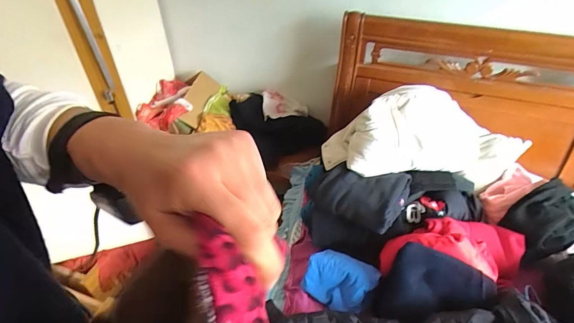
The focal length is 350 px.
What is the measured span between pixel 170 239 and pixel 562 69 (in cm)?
136.2

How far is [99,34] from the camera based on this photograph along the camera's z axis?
86.4 cm

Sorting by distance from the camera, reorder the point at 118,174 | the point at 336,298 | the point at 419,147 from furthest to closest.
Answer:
the point at 419,147
the point at 336,298
the point at 118,174

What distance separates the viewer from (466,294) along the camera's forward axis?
0.83 meters

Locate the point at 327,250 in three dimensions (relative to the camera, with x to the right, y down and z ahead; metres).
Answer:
(0.116, 0.256, 1.014)

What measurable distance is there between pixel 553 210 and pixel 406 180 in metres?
0.39

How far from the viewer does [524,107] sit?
3.950ft

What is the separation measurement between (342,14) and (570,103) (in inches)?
31.65

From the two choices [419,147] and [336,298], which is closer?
[336,298]

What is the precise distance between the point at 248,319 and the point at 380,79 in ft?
4.12

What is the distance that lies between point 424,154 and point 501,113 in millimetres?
377

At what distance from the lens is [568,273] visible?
834 mm

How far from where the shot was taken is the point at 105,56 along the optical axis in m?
0.89

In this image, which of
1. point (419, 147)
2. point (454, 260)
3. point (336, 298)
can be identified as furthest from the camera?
point (419, 147)

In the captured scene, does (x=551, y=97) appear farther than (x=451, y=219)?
Yes

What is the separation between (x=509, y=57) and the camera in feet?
3.81

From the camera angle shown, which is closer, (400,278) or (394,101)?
(400,278)

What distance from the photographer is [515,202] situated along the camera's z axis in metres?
1.02

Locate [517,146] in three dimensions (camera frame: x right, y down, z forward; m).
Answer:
(0.747, -0.047, 1.146)

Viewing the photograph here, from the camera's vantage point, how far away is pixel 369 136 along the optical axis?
3.444 ft

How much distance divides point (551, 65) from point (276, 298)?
3.729 ft

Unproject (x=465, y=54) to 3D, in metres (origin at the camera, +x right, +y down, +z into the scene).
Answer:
(0.606, -0.361, 1.197)

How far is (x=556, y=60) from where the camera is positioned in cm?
113.3
